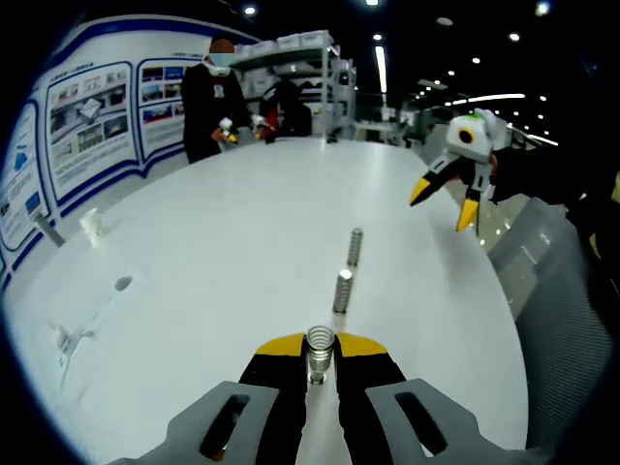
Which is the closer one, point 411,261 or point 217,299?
point 217,299

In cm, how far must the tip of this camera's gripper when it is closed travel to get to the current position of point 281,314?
11.3

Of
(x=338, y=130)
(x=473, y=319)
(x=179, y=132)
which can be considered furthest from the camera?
(x=179, y=132)

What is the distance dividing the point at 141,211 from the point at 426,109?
5856 millimetres

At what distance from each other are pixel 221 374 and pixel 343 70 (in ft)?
11.74

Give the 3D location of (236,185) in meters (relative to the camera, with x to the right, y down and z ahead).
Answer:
(-0.230, -0.155, 0.563)

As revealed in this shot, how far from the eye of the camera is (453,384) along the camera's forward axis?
0.428 feet

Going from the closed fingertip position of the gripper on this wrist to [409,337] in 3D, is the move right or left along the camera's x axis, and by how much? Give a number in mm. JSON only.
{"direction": "right", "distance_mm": 98}

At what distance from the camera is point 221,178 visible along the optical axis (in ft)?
2.07

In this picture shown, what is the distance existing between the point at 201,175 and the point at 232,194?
1.038 feet

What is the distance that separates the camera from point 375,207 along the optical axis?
445mm

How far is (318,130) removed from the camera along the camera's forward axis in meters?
2.18

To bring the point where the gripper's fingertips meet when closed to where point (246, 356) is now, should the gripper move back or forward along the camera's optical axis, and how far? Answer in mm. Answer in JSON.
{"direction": "forward", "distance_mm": 55}

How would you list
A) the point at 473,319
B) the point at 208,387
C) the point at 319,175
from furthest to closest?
the point at 319,175 > the point at 473,319 > the point at 208,387

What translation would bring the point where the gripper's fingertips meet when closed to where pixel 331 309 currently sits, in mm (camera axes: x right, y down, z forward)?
(16, 22, 108)

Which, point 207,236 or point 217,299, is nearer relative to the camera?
point 217,299

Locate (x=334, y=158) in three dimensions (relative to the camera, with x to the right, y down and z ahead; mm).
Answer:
(88, -354, 862)

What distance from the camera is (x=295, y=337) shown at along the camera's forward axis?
0.324ft

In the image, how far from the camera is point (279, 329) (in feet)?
0.66

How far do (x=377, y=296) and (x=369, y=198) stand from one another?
30.9 cm

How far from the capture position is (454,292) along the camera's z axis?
234mm

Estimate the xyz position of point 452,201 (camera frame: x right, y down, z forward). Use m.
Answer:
(0.409, -0.108, 0.505)

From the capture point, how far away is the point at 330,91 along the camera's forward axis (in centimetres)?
216.3

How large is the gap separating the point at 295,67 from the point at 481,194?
3.83 m

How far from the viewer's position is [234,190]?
0.53 metres

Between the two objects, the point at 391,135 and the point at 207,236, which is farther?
the point at 391,135

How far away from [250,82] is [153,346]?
2.91m
